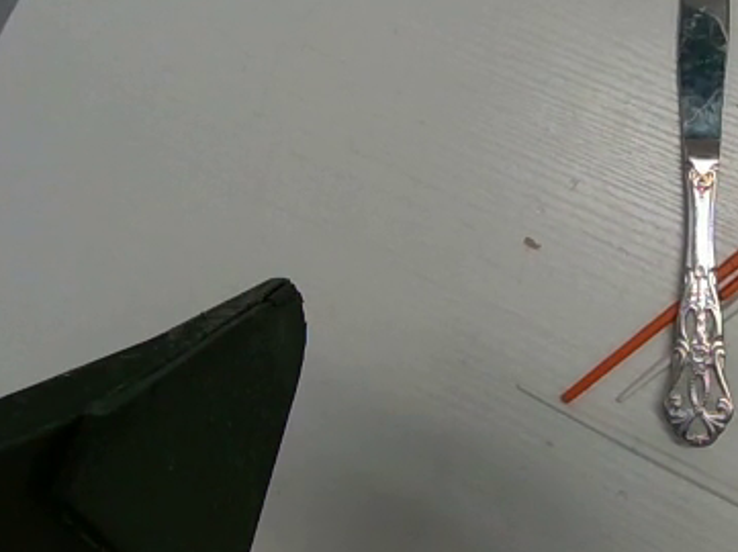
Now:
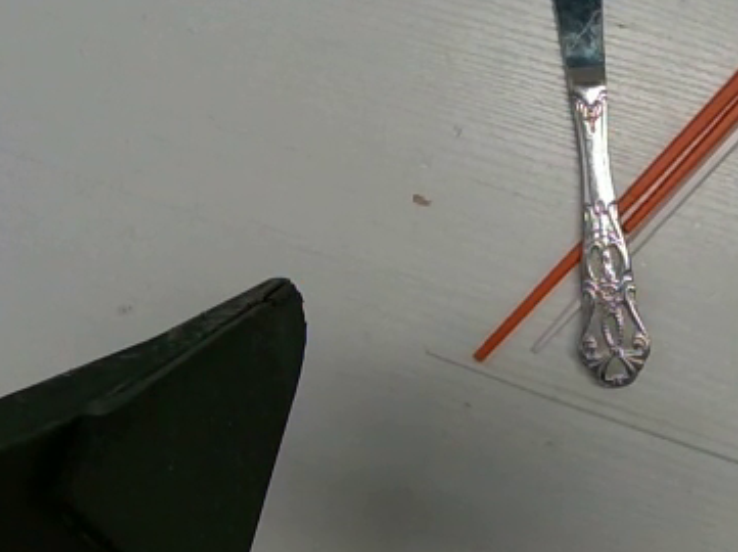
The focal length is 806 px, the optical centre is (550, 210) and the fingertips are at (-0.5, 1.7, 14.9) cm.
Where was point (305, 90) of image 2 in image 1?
[438, 128]
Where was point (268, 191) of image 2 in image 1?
[391, 215]
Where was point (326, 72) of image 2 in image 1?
[459, 114]
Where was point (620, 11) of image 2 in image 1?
out of view
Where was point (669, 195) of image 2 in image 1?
out of view
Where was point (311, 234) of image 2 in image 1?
[425, 261]
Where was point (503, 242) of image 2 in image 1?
[604, 293]
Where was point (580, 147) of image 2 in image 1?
[687, 213]
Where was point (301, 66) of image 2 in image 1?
[437, 105]
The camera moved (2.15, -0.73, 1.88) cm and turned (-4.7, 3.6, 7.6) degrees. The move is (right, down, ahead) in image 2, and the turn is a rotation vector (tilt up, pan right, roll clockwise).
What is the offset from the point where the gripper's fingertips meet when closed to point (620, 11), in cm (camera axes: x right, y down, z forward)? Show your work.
In image 1: out of view, so can't triangulate
Depth ≈ 30.9 cm
Right of the camera = (x − centre x) × depth ÷ focal length = (620 − 550) × 30.9 ÷ 806 = 2.7 cm
Down from the camera = (y − centre y) × depth ÷ focal length = (11 − 210) × 30.9 ÷ 806 = -7.6 cm
Offset = (right, down, depth) − fingertips = (2.7, -7.6, 30.9) − (-0.5, 1.7, 14.9) = (3.2, -9.3, 16.0) cm
Would closing now pinch that exact spot? no
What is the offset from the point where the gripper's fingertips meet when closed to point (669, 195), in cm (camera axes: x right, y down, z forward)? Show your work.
In image 1: out of view, so can't triangulate
Depth ≈ 30.6 cm
Right of the camera = (x − centre x) × depth ÷ focal length = (669 − 550) × 30.6 ÷ 806 = 4.5 cm
Down from the camera = (y − centre y) × depth ÷ focal length = (195 − 210) × 30.6 ÷ 806 = -0.6 cm
Offset = (right, down, depth) − fingertips = (4.5, -0.6, 30.6) − (-0.5, 1.7, 14.9) = (5.0, -2.3, 15.7) cm
Would closing now pinch that exact spot? no
